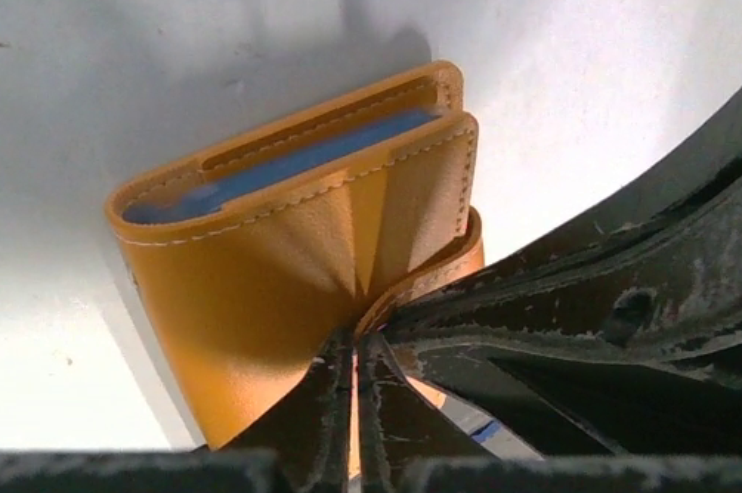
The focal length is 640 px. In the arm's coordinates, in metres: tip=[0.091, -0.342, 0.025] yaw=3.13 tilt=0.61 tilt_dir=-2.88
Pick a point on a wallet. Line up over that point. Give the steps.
Wallet: at (305, 226)
Spot straight below the gripper: (318, 302)
Error right in the image ≈ -0.009 m
Error up in the image ≈ 0.037 m
Image right, in the arm's axes = (cos(yaw), sin(yaw)) = (cos(3.13), sin(3.13)) = (-1.000, 0.012)
Image up, in the arm's axes = (-sin(yaw), cos(yaw)) = (-0.012, -1.000)
Move = error right × image right + error up × image up = -0.009 × (-1.000, 0.012) + 0.037 × (-0.012, -1.000) = (0.009, -0.037) m
Goal = tip + move = (0.091, -0.342) + (0.009, -0.037) = (0.100, -0.379) m
Distance to move = √(0.009² + (-0.037)²) = 0.038 m
Lined up before the move (within 0.02 m)? 0.038 ≥ 0.02, so no
